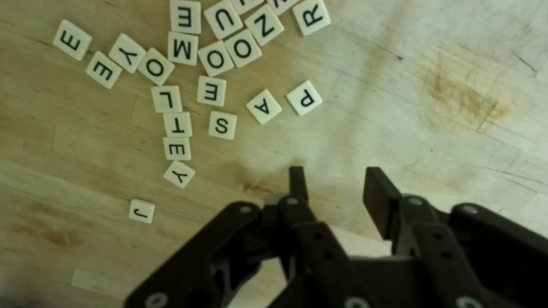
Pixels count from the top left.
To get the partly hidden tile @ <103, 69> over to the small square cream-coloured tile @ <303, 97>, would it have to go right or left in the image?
right
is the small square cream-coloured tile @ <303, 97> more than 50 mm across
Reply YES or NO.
NO
